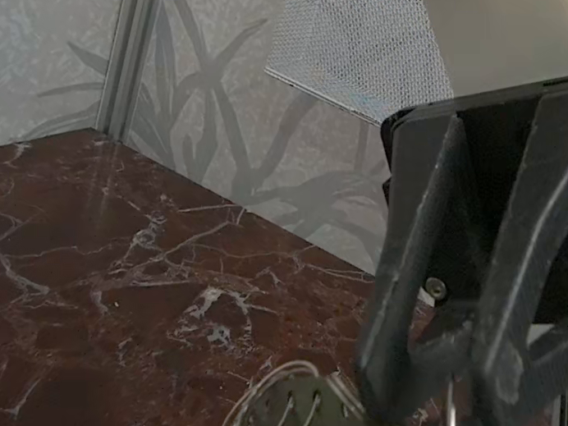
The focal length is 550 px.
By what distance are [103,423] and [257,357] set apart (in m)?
0.137

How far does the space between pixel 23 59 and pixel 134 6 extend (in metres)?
0.153

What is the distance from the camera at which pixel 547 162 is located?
11.6 cm

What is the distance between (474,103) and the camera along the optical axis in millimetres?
154

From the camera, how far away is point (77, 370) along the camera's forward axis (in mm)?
517

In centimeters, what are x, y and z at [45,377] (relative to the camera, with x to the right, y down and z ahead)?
(-16.5, 11.0, 50.5)

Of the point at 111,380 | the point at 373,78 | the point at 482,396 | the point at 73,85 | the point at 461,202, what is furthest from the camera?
the point at 73,85

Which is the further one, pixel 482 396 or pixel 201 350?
pixel 201 350

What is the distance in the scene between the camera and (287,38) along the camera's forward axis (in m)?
0.714

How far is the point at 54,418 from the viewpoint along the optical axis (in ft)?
1.565

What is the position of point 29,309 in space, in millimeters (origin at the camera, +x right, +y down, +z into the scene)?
(-198, 69, 563)

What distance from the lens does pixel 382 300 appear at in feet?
0.374

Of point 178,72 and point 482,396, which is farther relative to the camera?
point 178,72

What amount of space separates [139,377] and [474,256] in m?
0.417

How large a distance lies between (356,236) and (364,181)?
0.251 ft

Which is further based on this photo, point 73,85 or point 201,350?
point 73,85

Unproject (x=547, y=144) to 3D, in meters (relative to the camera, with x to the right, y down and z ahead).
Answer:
(0.062, -0.015, 0.119)

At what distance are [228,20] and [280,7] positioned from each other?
0.270ft

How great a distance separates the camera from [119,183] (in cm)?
77.5

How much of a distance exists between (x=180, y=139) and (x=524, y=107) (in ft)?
2.591

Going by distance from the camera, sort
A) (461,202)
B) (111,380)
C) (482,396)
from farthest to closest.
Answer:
(111,380), (461,202), (482,396)

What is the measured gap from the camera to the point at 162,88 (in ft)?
2.913

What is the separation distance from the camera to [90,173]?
0.776 metres
